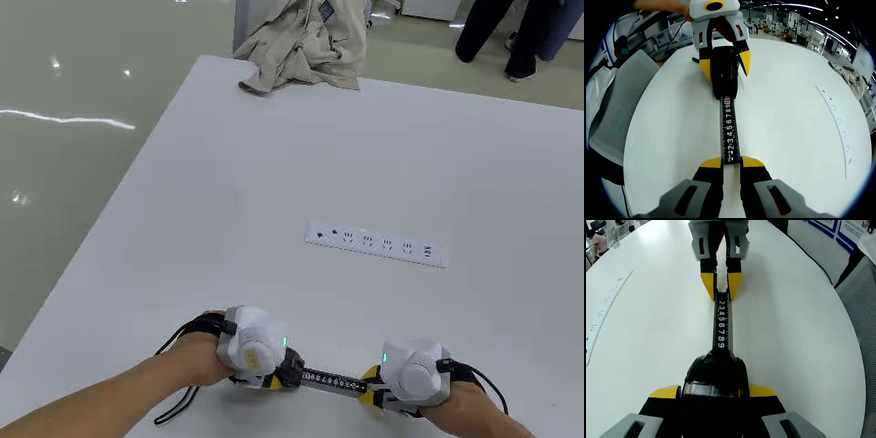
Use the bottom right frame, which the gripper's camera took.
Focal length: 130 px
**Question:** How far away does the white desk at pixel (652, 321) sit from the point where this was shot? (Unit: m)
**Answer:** 0.189 m

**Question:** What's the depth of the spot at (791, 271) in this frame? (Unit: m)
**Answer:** 0.269 m

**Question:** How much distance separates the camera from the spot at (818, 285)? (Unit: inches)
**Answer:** 9.9 in

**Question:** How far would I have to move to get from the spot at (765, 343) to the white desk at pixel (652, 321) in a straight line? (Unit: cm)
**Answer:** 18.2 cm

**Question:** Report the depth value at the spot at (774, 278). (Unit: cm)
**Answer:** 24.9 cm

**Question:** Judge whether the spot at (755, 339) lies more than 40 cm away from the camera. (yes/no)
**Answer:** No

